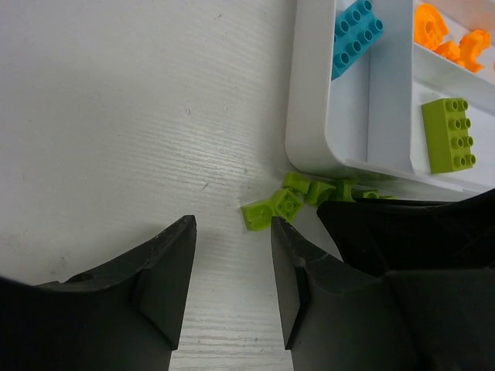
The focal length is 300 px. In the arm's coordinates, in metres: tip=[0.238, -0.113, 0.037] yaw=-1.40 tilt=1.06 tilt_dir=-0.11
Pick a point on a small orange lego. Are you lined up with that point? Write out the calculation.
Small orange lego: at (430, 27)
Going straight down, the gripper lands at: (213, 222)
Gap right in the image ≈ 0.200 m
Gap up in the image ≈ 0.173 m
Image right, in the arm's axes = (cos(yaw), sin(yaw)) = (cos(-1.40), sin(-1.40)) = (0.170, -0.985)
Image up, in the arm's axes = (-sin(yaw), cos(yaw)) = (0.985, 0.170)
Move = gap right * image right + gap up * image up = 0.200 * (0.170, -0.985) + 0.173 * (0.985, 0.170) = (0.204, -0.168) m
Goal = tip + move = (0.238, -0.113) + (0.204, -0.168) = (0.442, -0.281) m
Length of the move = sqrt(0.204^2 + (-0.168)^2) = 0.264 m
Lined up (within 0.02 m)? 0.264 >= 0.02, so no
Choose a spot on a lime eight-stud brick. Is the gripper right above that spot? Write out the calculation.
Lime eight-stud brick: at (449, 142)
Going straight down, the gripper lands at: (213, 222)
Gap right in the image ≈ 0.202 m
Gap up in the image ≈ 0.066 m
Image right, in the arm's axes = (cos(yaw), sin(yaw)) = (cos(-1.40), sin(-1.40)) = (0.170, -0.985)
Image up, in the arm's axes = (-sin(yaw), cos(yaw)) = (0.985, 0.170)
Move = gap right * image right + gap up * image up = 0.202 * (0.170, -0.985) + 0.066 * (0.985, 0.170) = (0.099, -0.188) m
Goal = tip + move = (0.238, -0.113) + (0.099, -0.188) = (0.337, -0.301) m
Length of the move = sqrt(0.099^2 + (-0.188)^2) = 0.212 m
Lined up (within 0.02 m)? 0.212 >= 0.02, so no
